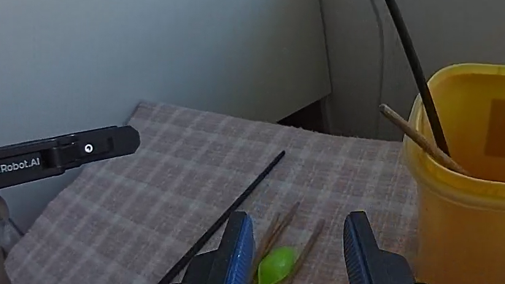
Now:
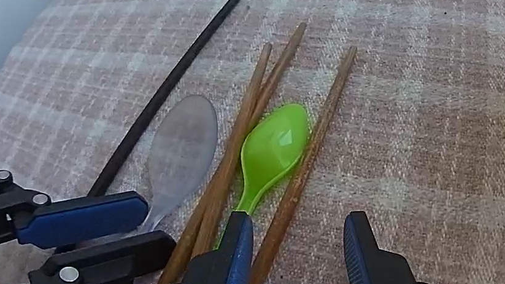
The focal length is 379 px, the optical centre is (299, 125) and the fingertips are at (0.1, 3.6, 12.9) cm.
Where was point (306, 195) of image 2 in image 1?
out of view
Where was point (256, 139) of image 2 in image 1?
[266, 262]
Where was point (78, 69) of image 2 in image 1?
[152, 198]
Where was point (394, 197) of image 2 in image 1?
out of view
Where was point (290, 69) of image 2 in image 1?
[288, 227]
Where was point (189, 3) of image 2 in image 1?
[230, 174]
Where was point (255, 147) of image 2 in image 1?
[265, 265]
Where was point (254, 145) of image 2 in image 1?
[265, 264]
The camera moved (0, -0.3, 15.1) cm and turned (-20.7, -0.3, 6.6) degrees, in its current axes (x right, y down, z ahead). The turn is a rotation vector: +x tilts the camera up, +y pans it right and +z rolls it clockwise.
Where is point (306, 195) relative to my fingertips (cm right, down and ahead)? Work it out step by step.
Match in image 1: out of view, so can't triangulate
Estimated depth ≈ 14.2 cm
Right of the camera = (x - centre x) · depth / focal length = (306 - 299) · 14.2 / 379 = 0.3 cm
Down from the camera = (y - centre y) · depth / focal length = (195 - 125) · 14.2 / 379 = 2.6 cm
From the fingertips = (right, down, depth) - fingertips = (0.3, 2.6, 14.2) - (0.1, 3.6, 12.9) = (0.2, -1.0, 1.3) cm
Would closing now pinch that exact spot? maybe
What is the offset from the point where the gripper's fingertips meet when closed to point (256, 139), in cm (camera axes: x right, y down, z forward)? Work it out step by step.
Match in image 1: (266, 262)
Lens distortion: small
Without the rotation = (266, 262) rotated by (20.7, 0.3, -6.6) degrees = (277, 122)
Parallax in x = 277 - 256 = 21 px
Pixels from centre = 277 - 299 = -22 px
Depth = (focal length · move right - pixels from centre · move ahead) / parallax = (379 · 0 - (-22) · 15.1) / 21 = (0 - (-332.2)) / 21 = 332.2 / 21 = 15.8 cm
Right of the camera = (x - centre x) · depth / focal length = (256 - 299) · 15.8 / 379 = -1.8 cm
Down from the camera = (y - centre y) · depth / focal length = (139 - 125) · 15.8 / 379 = 0.6 cm
From the fingertips = (right, down, depth) - fingertips = (-1.8, 0.6, 15.8) - (0.1, 3.6, 12.9) = (-1.9, -3.0, 2.9) cm
Would closing now pinch that exact spot? no
